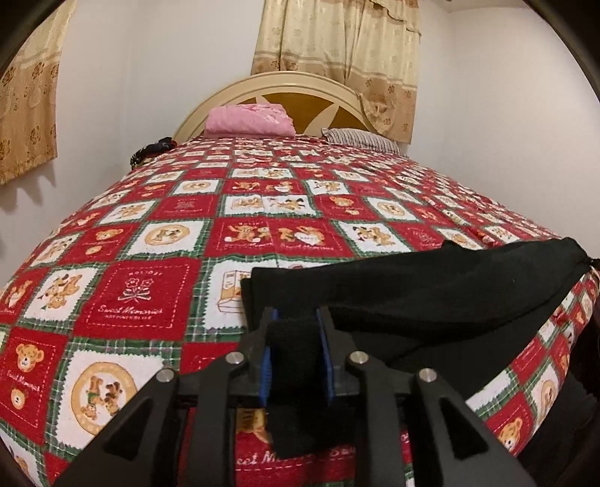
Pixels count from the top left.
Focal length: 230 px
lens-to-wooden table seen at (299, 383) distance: Wooden table not visible
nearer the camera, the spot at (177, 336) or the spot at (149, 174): The spot at (177, 336)
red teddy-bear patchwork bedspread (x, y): (240, 195)
